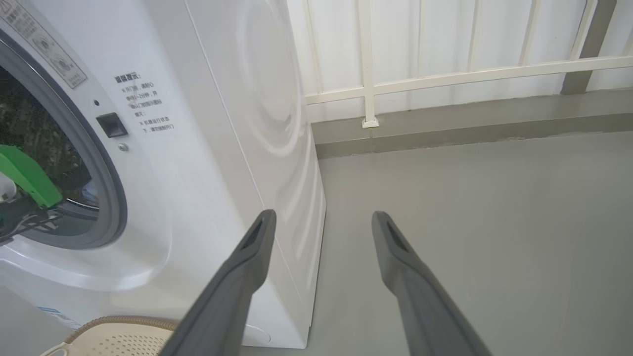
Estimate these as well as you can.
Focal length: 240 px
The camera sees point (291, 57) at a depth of 460 millimeters.
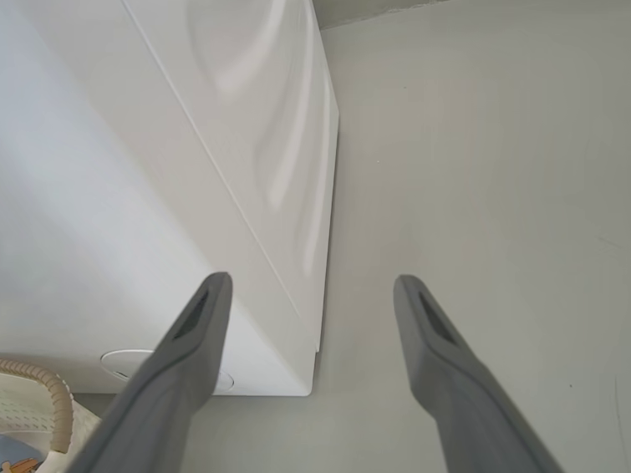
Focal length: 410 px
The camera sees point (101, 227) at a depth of 162 millimeters.
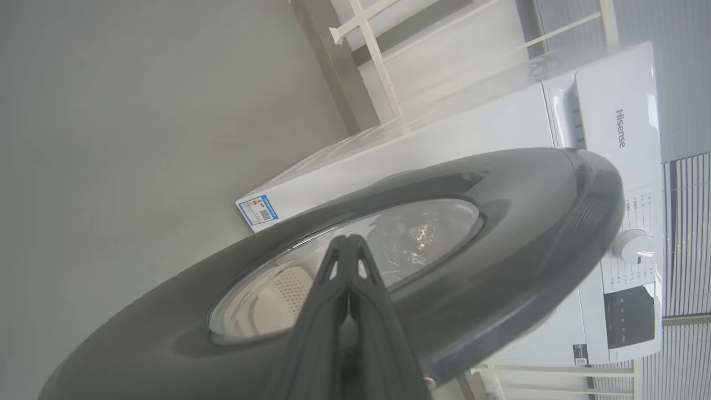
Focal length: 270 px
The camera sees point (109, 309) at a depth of 437 millimeters.
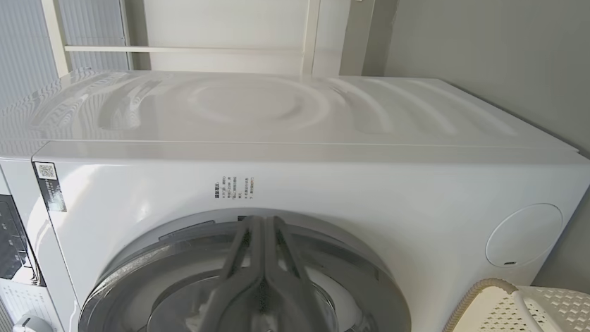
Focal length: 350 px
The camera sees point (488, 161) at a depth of 417 millimeters.
